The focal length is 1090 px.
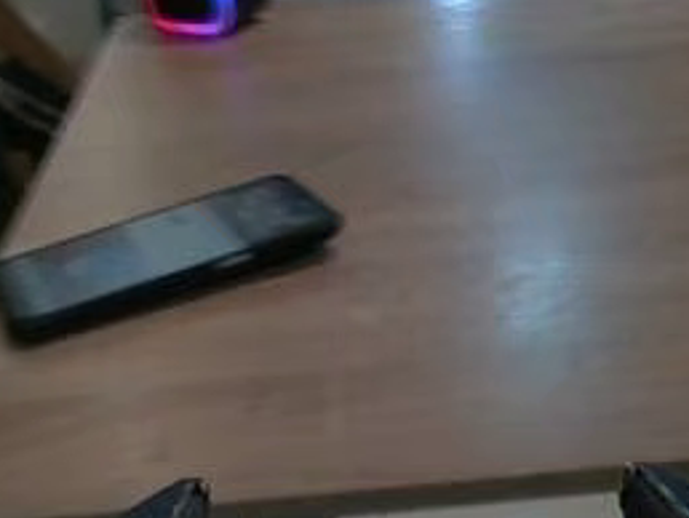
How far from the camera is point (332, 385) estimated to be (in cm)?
39.2

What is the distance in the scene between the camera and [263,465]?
0.356 m

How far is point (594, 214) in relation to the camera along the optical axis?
49.5cm

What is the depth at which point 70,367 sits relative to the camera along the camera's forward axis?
0.421 meters

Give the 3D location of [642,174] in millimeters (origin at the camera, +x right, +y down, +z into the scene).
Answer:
(141, -39, 530)

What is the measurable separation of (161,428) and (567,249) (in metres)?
0.190

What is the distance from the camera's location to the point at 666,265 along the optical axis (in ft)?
1.466

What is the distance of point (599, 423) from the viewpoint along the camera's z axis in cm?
35.7

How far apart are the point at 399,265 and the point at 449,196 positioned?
0.234 feet

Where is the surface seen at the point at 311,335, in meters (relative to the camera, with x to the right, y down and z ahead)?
(-0.012, 0.030, 0.427)

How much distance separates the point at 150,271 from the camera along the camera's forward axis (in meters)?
0.460

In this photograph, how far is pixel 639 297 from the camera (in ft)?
1.394

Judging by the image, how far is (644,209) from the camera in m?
0.496

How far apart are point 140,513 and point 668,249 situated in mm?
392

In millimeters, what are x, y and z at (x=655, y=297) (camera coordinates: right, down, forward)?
(120, 16, 426)

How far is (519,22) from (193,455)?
20.42 inches
